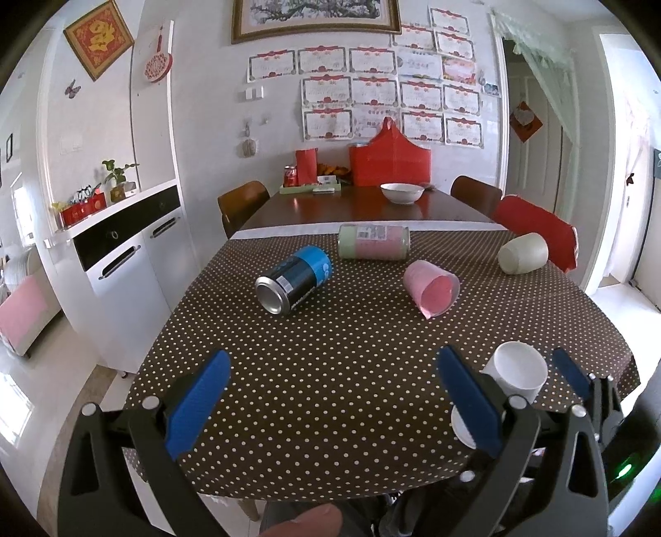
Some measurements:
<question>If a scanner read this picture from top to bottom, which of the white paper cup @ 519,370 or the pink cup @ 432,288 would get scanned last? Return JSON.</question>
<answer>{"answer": "the white paper cup"}</answer>
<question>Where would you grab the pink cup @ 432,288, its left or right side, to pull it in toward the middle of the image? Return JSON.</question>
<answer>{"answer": "left"}</answer>
